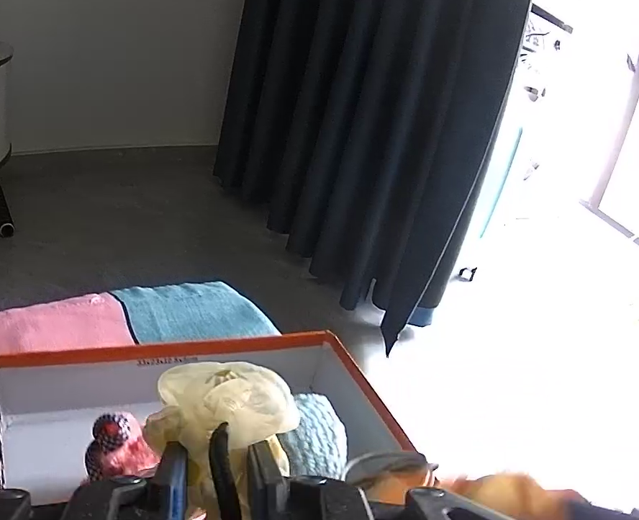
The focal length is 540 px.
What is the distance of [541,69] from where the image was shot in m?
1.635

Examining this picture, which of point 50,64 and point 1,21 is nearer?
point 1,21

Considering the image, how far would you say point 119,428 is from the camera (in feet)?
0.730

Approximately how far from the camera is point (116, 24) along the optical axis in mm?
1377

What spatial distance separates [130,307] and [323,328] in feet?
2.496

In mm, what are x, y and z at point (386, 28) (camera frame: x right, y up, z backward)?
(154, 477, -1033)

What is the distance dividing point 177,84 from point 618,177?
6.412 ft

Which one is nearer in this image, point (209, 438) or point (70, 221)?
point (209, 438)

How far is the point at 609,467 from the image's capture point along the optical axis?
1.048 meters

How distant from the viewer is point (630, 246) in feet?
7.142

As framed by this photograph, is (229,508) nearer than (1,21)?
Yes

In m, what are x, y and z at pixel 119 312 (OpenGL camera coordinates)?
(-0.156, -0.039, -0.399)

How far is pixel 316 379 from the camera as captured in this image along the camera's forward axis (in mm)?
377

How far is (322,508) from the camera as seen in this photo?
0.285 feet

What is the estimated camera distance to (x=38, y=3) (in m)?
1.207

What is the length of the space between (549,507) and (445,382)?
1016 mm

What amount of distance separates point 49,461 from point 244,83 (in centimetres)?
137.4
